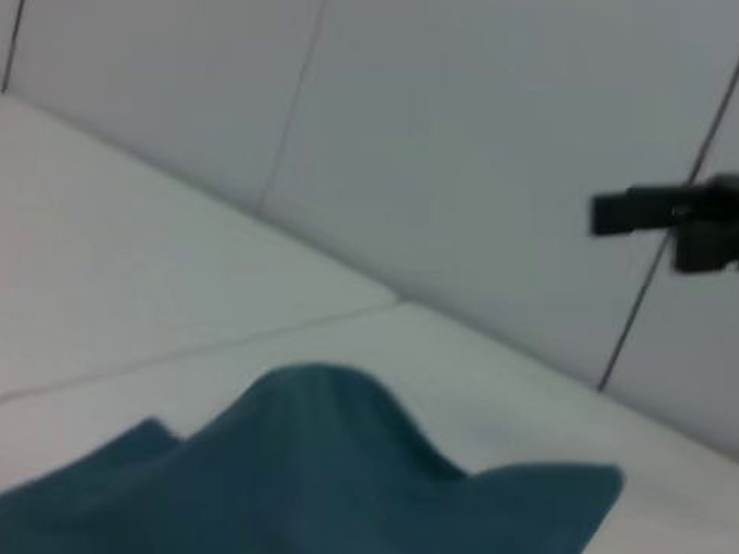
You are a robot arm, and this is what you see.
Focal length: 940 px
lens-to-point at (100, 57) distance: 107 centimeters
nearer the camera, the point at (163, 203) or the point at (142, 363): The point at (142, 363)
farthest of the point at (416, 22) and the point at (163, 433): The point at (416, 22)
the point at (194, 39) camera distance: 101 centimeters
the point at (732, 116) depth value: 77 centimeters
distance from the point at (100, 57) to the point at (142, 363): 61 centimeters
